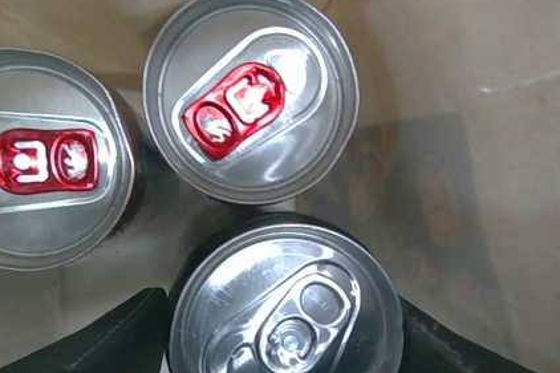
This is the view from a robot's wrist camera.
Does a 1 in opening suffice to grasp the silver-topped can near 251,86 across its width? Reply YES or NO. NO.
